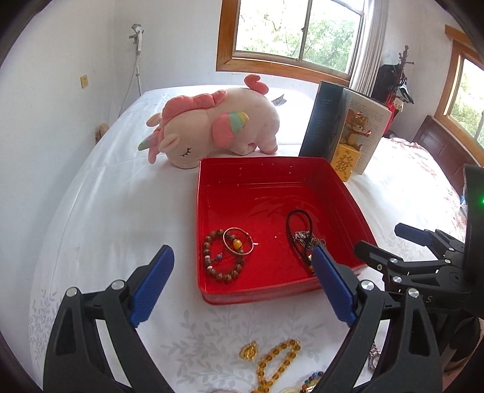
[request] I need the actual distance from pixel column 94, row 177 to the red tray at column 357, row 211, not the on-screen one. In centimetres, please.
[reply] About 57.5 cm
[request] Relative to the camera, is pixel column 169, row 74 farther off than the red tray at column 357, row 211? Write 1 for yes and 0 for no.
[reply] 1
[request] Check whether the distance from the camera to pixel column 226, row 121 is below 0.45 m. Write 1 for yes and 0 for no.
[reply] 1
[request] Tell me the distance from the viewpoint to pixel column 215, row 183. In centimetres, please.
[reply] About 36.1 cm
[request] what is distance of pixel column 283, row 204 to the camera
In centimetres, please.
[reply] About 34.6 cm
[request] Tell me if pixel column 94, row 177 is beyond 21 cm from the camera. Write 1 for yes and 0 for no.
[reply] 1
